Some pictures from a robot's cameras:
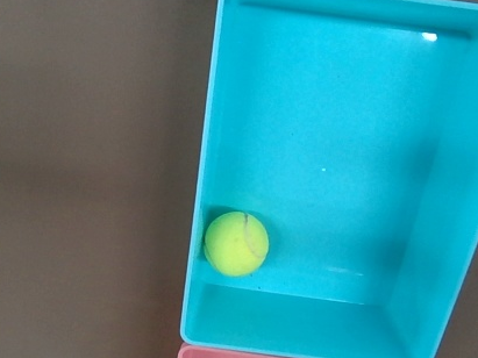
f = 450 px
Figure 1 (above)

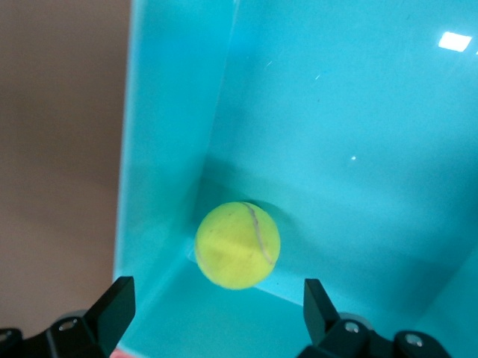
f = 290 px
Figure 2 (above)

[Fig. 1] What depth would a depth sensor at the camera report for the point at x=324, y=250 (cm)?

49.5 cm

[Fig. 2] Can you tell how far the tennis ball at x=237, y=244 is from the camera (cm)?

20.8 cm

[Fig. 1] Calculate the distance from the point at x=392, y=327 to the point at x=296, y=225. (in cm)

15.2 cm

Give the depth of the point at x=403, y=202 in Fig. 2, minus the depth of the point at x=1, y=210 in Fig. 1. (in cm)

-27.3 cm

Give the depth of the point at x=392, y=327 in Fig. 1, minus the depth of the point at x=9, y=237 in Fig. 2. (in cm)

14.7 cm

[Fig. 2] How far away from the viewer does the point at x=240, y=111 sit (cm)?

21.1 cm

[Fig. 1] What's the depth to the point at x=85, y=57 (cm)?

43.4 cm

